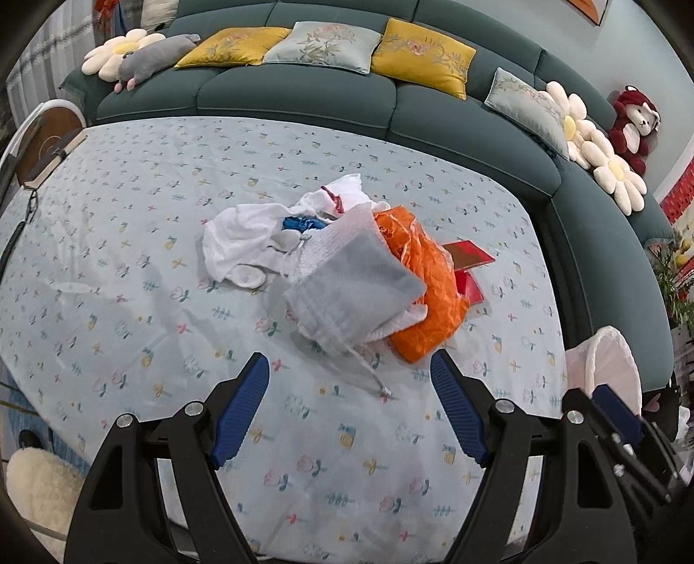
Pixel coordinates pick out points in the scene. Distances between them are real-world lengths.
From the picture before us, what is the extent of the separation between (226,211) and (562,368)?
45.5 cm

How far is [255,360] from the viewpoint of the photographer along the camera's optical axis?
4.09 inches

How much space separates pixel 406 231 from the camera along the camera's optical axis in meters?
0.218

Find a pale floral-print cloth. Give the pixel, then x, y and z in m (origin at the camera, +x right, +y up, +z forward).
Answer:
(130, 269), at (-0.246, 0.014, 0.229)

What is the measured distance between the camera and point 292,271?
229 mm

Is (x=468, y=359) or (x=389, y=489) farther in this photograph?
(x=468, y=359)

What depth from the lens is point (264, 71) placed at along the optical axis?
699 millimetres

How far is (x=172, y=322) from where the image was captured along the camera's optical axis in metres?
0.213

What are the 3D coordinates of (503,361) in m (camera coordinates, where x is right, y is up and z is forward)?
(0.171, -0.087, 0.250)

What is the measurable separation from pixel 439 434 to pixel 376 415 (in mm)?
63

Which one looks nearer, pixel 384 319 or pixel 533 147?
pixel 384 319

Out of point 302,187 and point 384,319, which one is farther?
point 302,187

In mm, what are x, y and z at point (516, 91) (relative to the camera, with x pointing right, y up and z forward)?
(712, 803, 740)

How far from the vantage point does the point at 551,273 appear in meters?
0.822

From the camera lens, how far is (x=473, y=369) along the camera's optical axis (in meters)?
0.241

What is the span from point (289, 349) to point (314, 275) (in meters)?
0.068

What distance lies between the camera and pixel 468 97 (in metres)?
0.832

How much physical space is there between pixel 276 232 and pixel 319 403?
17.3 cm
